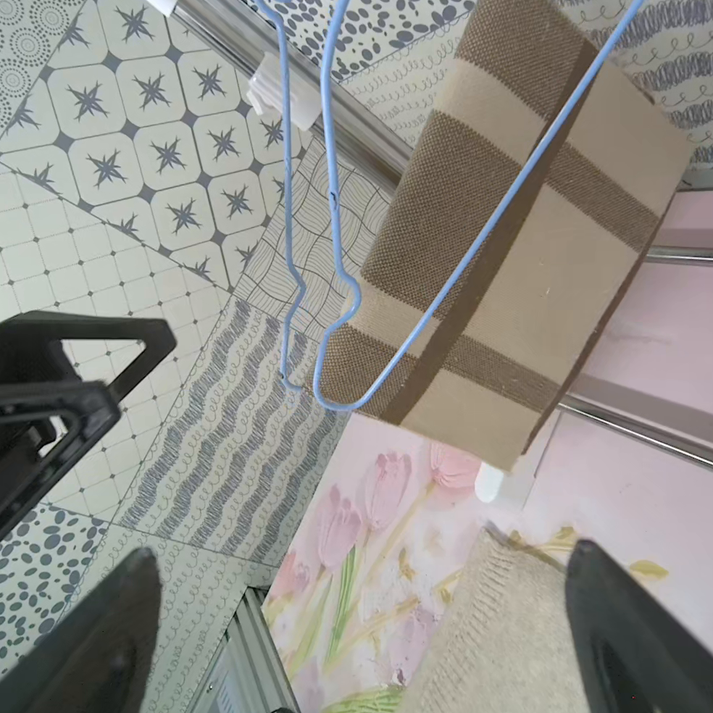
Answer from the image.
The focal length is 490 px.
**Question:** In the approach direction, what's the distance between the fingertips and the brown-and-beige striped scarf @ (511, 231)?
**Answer:** Roughly 27.4 cm

**Question:** Q: lateral offset of the brown-and-beige striped scarf @ (511, 231) from the end effector's fingertips.
**Answer:** Right 10.8 cm

